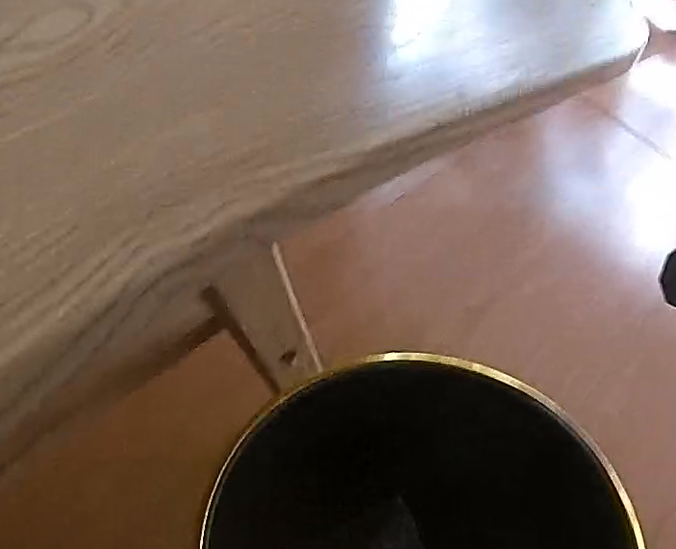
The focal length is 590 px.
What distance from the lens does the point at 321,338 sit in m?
0.670

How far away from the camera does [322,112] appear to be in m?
0.169

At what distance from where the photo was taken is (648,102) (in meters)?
1.177

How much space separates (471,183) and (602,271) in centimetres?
23.6

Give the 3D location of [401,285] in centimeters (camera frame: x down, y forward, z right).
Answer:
(1.3, 73.2, 7.8)

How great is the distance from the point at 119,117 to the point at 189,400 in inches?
19.56

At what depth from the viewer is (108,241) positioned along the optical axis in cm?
13.1

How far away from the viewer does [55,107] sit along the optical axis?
0.166 metres

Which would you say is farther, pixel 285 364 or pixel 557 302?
pixel 557 302

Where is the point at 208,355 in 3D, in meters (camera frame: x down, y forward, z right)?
(0.085, 0.653, -0.147)

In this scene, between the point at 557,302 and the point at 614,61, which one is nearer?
the point at 614,61

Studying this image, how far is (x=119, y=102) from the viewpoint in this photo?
168mm

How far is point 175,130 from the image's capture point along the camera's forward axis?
15.9 centimetres

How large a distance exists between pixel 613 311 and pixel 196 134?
717 millimetres

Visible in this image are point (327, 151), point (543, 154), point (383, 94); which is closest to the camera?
point (327, 151)

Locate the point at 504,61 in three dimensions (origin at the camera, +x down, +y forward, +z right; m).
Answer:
(-0.082, 0.206, 0.057)

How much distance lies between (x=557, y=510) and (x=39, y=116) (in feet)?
1.155

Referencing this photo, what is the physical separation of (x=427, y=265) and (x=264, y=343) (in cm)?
44.6

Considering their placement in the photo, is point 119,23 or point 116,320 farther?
point 119,23

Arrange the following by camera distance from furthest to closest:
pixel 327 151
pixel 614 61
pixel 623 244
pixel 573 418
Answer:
pixel 623 244, pixel 573 418, pixel 614 61, pixel 327 151

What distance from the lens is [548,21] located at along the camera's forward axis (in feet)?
0.792

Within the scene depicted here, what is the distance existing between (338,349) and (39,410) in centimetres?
55.3

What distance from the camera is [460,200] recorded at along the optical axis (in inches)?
33.32
